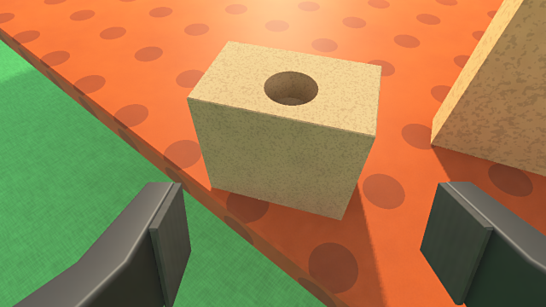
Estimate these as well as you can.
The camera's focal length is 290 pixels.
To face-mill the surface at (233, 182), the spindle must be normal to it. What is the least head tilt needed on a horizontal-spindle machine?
0°
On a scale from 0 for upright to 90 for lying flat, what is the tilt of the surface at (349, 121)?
90°
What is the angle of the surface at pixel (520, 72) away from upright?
0°
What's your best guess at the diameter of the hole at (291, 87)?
24 mm
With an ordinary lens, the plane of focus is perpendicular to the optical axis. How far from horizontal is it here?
39°
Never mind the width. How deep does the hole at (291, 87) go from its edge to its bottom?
16 mm
